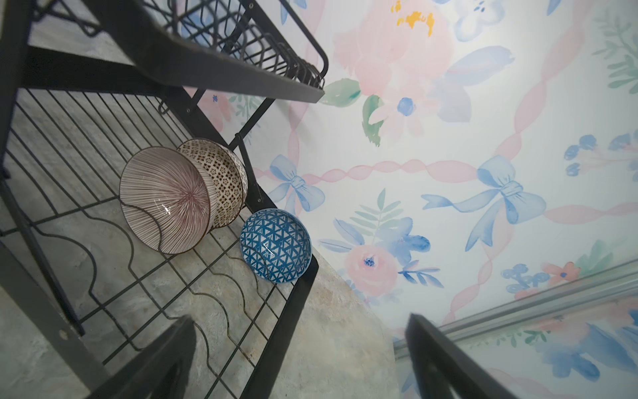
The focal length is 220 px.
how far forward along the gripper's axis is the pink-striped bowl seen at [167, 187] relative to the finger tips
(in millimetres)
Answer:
Still 205 millimetres.
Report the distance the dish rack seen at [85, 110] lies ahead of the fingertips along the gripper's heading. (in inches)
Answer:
10 inches ahead.
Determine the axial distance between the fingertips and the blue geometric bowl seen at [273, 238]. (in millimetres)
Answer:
The blue geometric bowl seen at [273, 238] is 261 millimetres ahead.
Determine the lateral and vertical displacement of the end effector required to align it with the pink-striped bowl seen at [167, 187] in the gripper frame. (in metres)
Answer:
In the gripper frame, pointing the fingers straight at the pink-striped bowl seen at [167, 187] calls for a shift of 0.17 metres to the left and 0.03 metres down.
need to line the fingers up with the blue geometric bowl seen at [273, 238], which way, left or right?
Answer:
The answer is left.
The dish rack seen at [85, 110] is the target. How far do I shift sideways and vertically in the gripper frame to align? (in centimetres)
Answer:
To line the gripper up with the dish rack seen at [85, 110] in its own frame, it should move 29 centimetres to the left and 5 centimetres up.
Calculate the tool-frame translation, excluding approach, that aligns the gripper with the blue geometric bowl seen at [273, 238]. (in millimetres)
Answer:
The alignment correction needed for the blue geometric bowl seen at [273, 238] in the gripper frame is 46 millimetres to the left and 148 millimetres down.
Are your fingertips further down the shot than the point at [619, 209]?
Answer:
Yes.
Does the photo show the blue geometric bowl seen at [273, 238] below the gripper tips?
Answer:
No.
